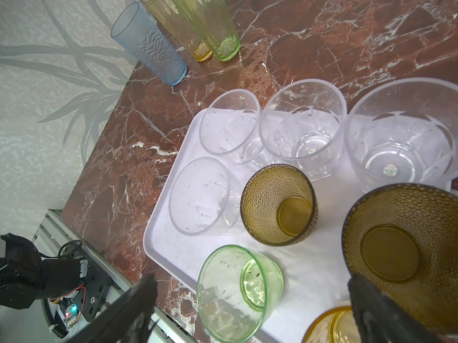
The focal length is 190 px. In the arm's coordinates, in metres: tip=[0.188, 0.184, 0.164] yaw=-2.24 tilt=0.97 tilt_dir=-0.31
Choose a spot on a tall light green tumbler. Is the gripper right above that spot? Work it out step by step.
Tall light green tumbler: at (207, 15)
Spot straight below the gripper: (310, 271)
Error right in the image ≈ -0.109 m
Error up in the image ≈ 0.382 m
Image right, in the arm's axes = (cos(yaw), sin(yaw)) = (cos(-2.24), sin(-2.24)) = (-0.620, -0.784)
Image up, in the arm's axes = (-sin(yaw), cos(yaw)) = (0.784, -0.620)
Move = error right × image right + error up × image up = -0.109 × (-0.620, -0.784) + 0.382 × (0.784, -0.620) = (0.367, -0.151) m
Goal = tip + move = (0.188, 0.184) + (0.367, -0.151) = (0.555, 0.033) m
Distance to move = √(0.367² + (-0.151)²) = 0.397 m
Lined up (within 0.02 m)? 0.397 ≥ 0.02, so no
